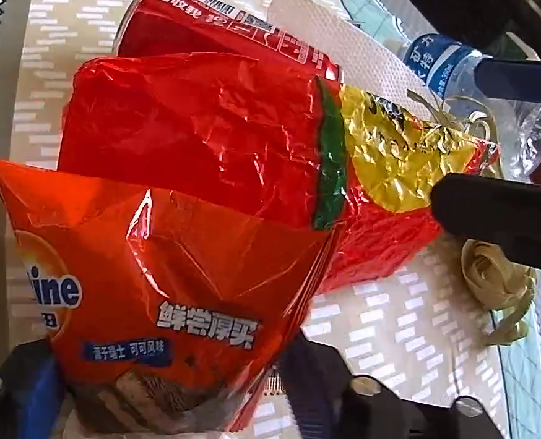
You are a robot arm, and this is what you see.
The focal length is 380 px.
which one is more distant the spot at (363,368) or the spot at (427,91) the spot at (427,91)
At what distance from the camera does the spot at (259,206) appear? approx. 10.9 centimeters
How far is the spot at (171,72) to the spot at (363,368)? approx. 14.5 centimeters
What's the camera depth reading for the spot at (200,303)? approx. 8.4 centimeters
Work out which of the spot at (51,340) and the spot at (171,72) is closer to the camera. the spot at (51,340)
